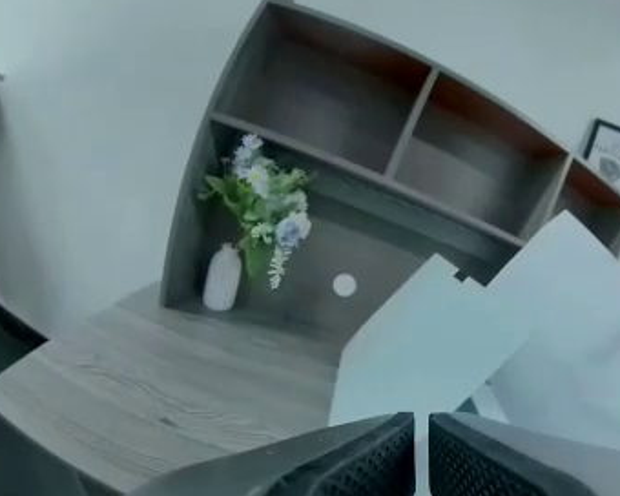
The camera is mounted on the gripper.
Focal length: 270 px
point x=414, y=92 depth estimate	50.0 cm
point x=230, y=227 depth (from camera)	59.9 cm
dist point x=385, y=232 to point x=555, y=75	58.2 cm
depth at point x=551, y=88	44.5 cm
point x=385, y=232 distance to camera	56.8 cm
